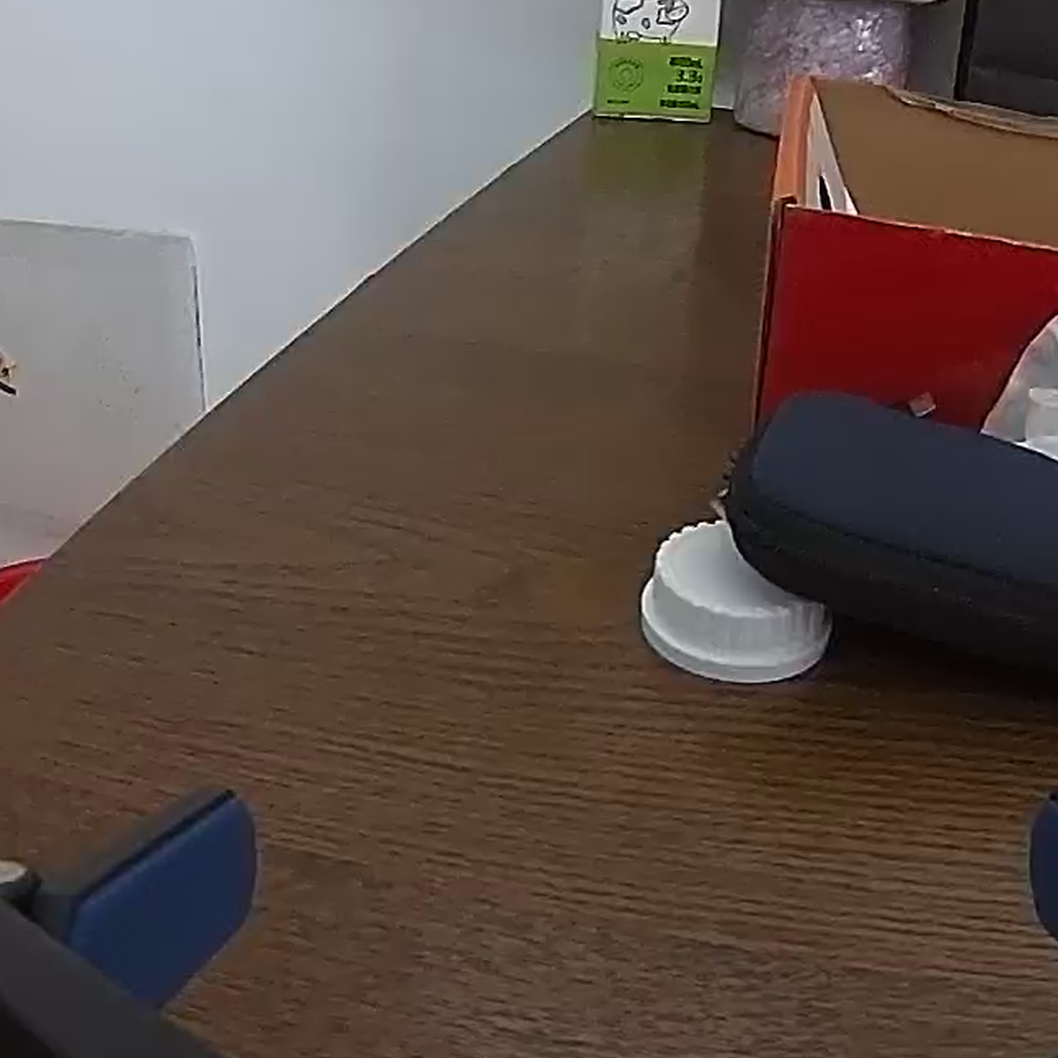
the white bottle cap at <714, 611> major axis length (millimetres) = 39
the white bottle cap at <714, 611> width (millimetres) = 25
